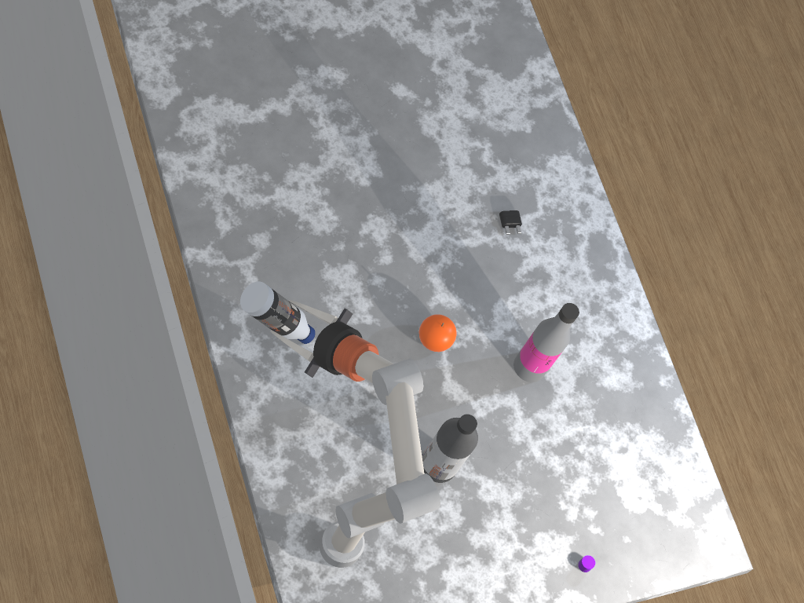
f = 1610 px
What distance separates the bottle located at (450, 447) from the camera? 259 centimeters.
The bottle located at (450, 447) and the surface at (495, 92): distance? 82 centimeters.
At what distance from the camera does the plug located at (510, 221) appear? 295 centimeters.
what is distance of the surface at (444, 451) to the camera 261 centimeters.
Distance of the cap located at (586, 564) from the lens? 269 centimeters.
how far away is the surface at (343, 561) from the camera in this shot 258 centimeters.
